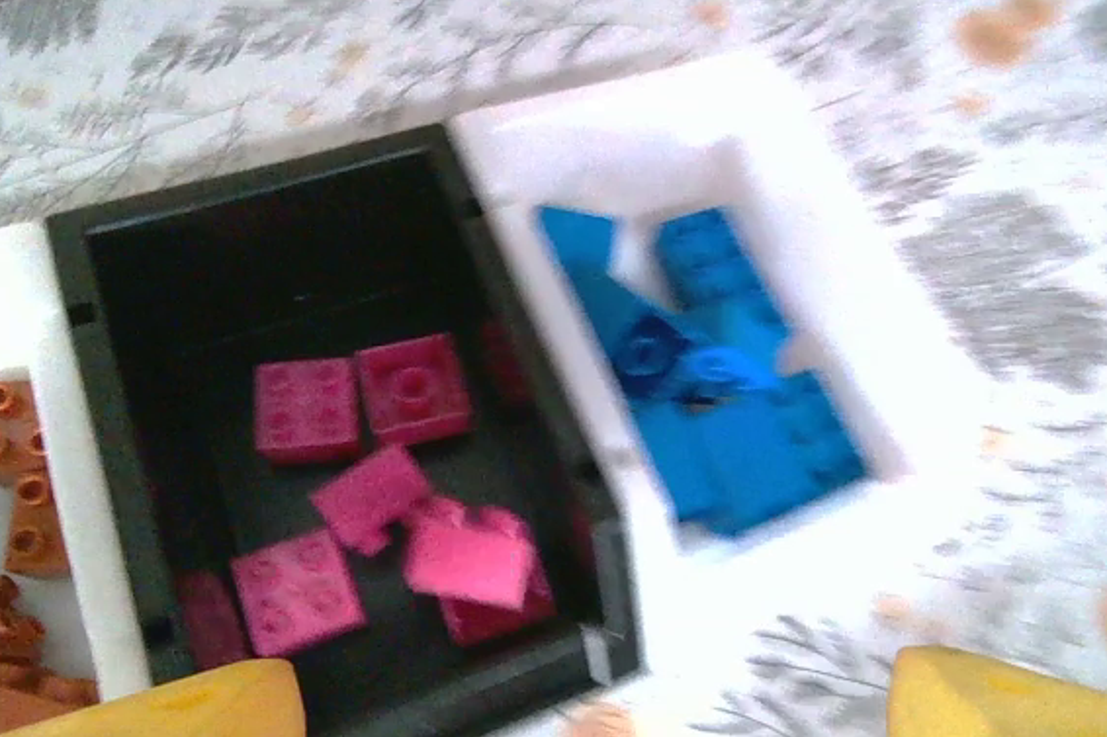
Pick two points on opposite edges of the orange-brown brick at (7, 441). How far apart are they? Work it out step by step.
Real span ≈ 3.4 cm
Edge pixels: (7, 382), (7, 485)
Span in the image = 485 - 382 = 103 px
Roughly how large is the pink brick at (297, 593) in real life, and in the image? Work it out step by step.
Real span ≈ 3.2 cm
Edge pixels: (245, 612), (348, 575)
Span in the image = √((348 - 245)² + (612 - 575)²) = 109 px
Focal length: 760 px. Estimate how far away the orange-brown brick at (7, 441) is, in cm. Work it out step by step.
Depth = focal length × real span / span in the image = 760 × 3.4 / 103 = 25.1 cm
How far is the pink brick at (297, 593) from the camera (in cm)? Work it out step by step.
Depth = focal length × real span / span in the image = 760 × 3.2 / 109 = 22.3 cm
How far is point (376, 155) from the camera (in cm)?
23.4
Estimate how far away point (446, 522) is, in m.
0.23
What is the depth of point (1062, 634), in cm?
29.1
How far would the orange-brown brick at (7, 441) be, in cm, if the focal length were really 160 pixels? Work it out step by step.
Depth = focal length × real span / span in the image = 160 × 3.4 / 103 = 5.3 cm
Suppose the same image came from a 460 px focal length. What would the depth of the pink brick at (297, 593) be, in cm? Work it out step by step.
Depth = focal length × real span / span in the image = 460 × 3.2 / 109 = 13.5 cm
